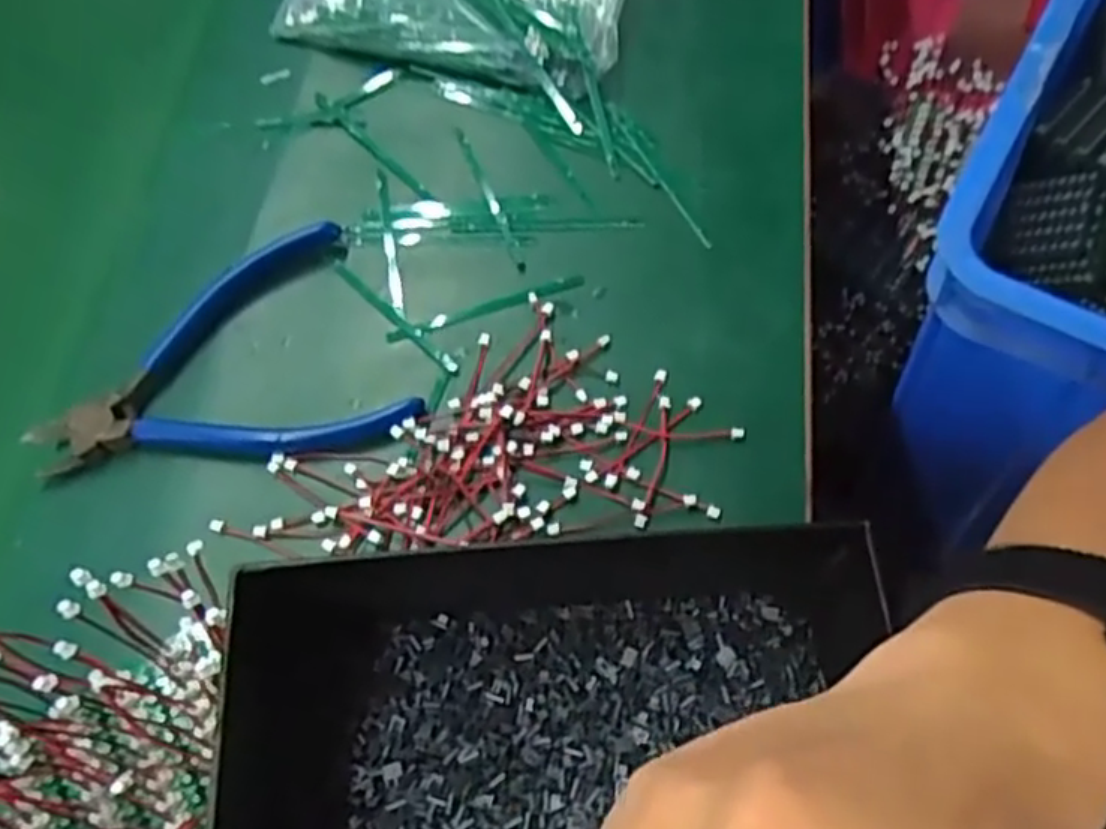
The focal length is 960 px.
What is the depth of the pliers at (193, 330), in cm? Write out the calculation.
Edge pixels: (26, 441), (425, 406)
True size parallel to the image plane: about 16.3 cm
Size in pixels = sqrt((425 - 26)^2 + (441 - 406)^2) = 401 px
Depth = focal length * true size / size in pixels = 960 * 16.3 / 401 = 39.0 cm
